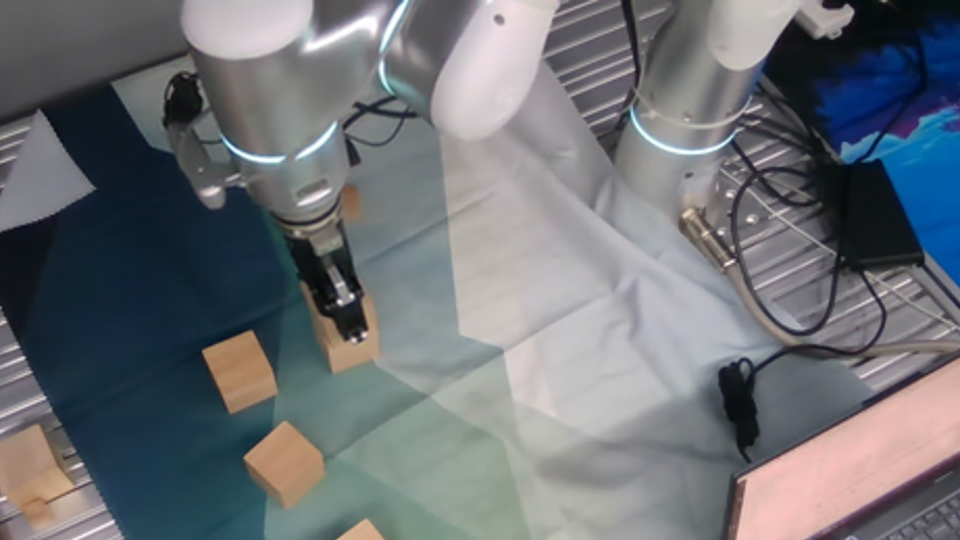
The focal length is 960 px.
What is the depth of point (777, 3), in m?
0.91
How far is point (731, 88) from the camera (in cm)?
100.1
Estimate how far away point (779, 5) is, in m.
0.91
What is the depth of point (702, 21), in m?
0.92
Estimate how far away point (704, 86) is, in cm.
99.2
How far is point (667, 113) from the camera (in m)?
1.04
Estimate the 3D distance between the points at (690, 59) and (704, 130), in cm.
10.0
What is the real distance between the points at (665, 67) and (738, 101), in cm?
9.3
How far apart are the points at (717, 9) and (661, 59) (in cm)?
11.5
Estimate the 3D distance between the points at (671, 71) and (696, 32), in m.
0.06
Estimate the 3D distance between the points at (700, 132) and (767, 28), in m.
0.14
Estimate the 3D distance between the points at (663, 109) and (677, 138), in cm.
4.1
